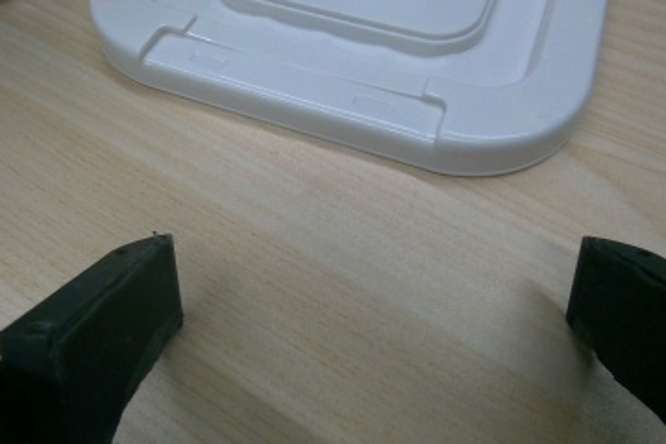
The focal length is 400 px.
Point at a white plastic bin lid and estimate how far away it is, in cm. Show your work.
Pixel: (443, 84)
Opposite edges: (158, 87), (591, 87)
Span in the image = 591 - 158 = 433 px
Real span ≈ 13.1 cm
Depth = focal length × real span / span in the image = 400 × 13.1 / 433 = 12.1 cm
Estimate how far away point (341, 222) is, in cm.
10.8
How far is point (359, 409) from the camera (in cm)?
8.7
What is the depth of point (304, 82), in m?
0.118
